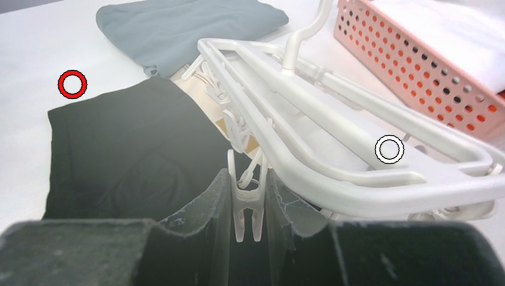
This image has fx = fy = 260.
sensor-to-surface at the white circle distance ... 13.0 centimeters
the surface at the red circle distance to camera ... 36.1 centimeters
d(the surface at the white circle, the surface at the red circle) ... 40.7 centimeters
